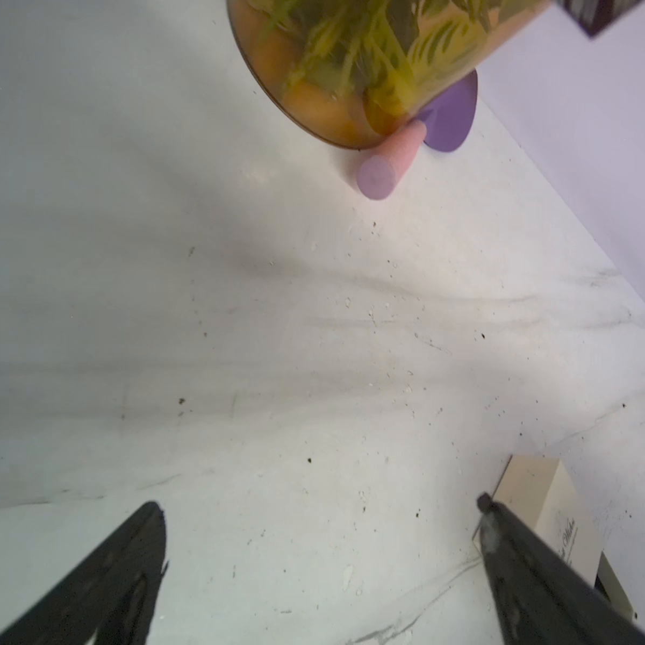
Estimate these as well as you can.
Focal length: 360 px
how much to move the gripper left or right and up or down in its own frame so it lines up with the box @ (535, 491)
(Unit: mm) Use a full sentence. The in-plane displacement from the gripper axis to the box @ (535, 491) amounts to 146 mm right and 129 mm down.
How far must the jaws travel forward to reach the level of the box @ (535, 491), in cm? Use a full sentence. To be level with the box @ (535, 491), the gripper must still advance 11.3 cm.
